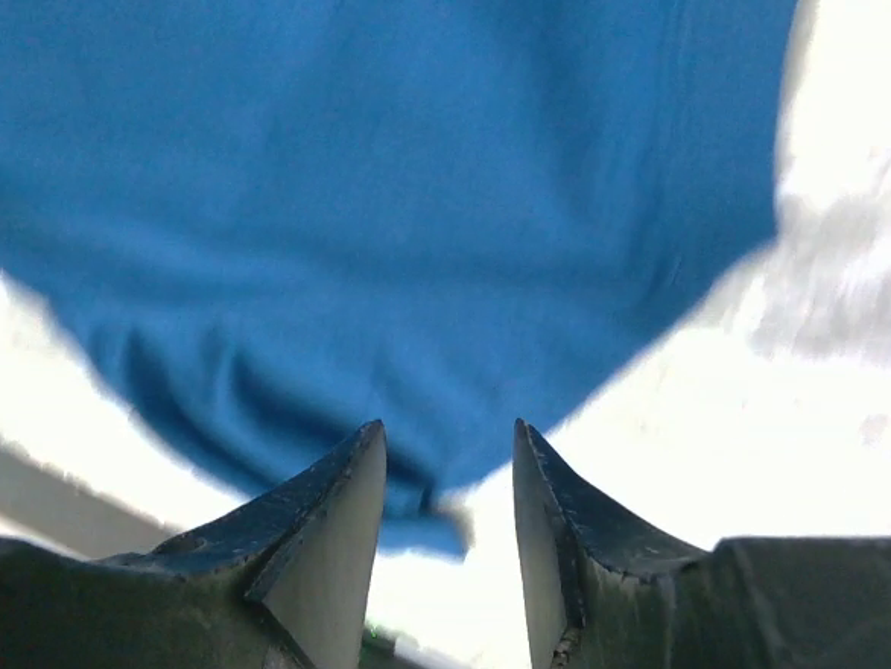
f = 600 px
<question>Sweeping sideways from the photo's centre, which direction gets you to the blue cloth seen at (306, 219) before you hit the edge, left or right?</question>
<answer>left</answer>
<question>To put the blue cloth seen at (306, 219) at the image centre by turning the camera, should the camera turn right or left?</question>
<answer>left</answer>
